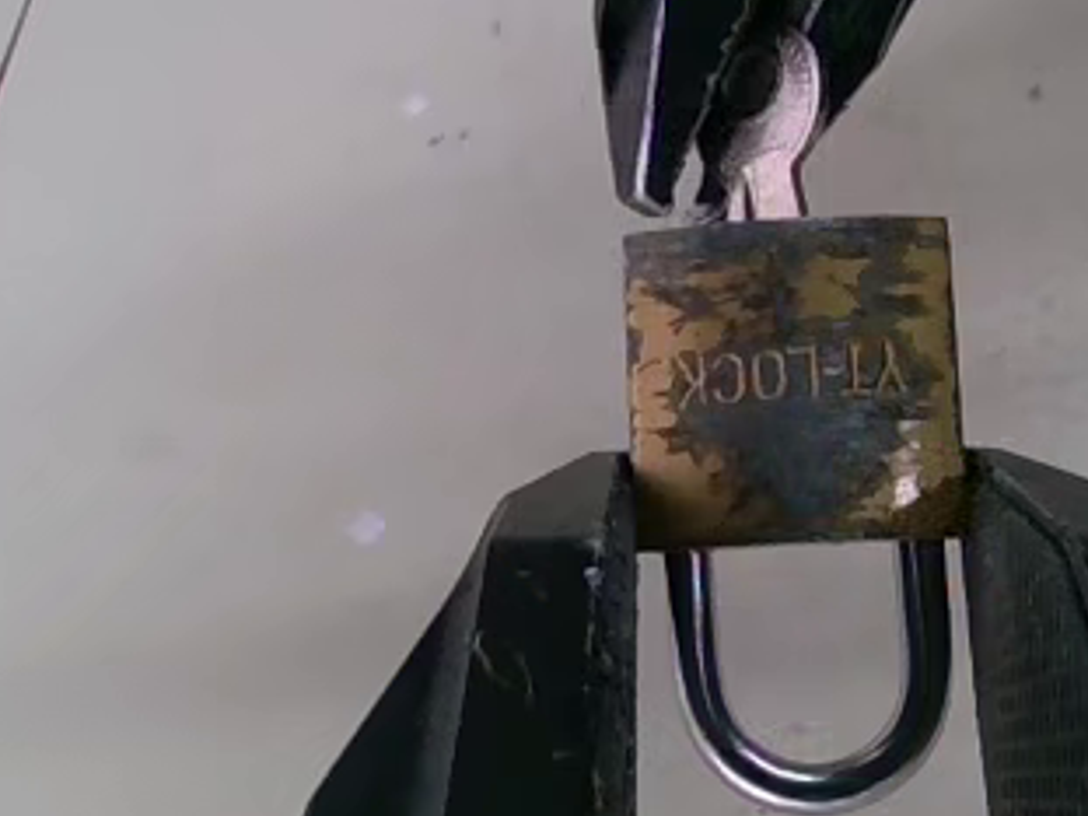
### Does the width of the brass padlock exceed 50 millimeters? Write 1 for yes and 0 for no.
0

### From this vantage point, how far off is the brass padlock (millimetres)?
96 millimeters

